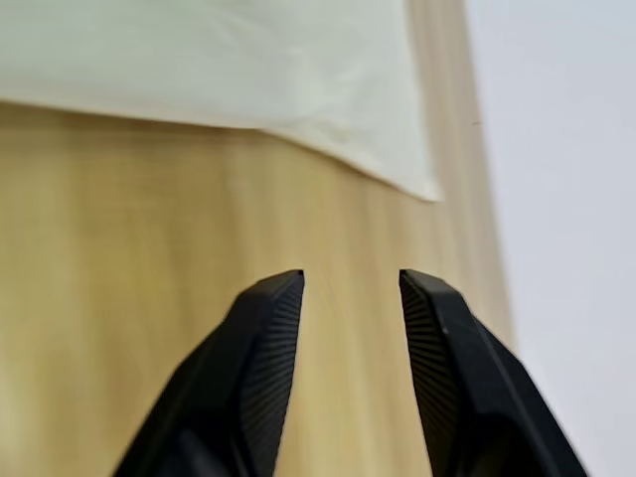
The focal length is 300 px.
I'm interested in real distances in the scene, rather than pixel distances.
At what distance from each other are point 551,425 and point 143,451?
68 millimetres

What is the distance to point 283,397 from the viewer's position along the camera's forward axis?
0.073 m

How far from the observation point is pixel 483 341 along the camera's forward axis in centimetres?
6.2

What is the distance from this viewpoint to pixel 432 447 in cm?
6.7

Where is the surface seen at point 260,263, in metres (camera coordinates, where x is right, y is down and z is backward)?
(-0.034, 0.005, -0.167)

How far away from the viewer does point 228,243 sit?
0.506 feet

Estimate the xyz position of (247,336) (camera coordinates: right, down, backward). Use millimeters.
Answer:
(-15, 17, -61)

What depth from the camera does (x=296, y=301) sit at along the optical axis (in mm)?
83

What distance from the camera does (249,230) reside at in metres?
0.164

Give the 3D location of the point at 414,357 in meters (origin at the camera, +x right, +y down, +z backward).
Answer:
(0.024, 0.026, -0.078)

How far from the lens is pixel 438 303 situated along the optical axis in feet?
0.224

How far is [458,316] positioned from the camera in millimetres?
66

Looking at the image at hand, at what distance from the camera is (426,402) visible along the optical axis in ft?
0.228
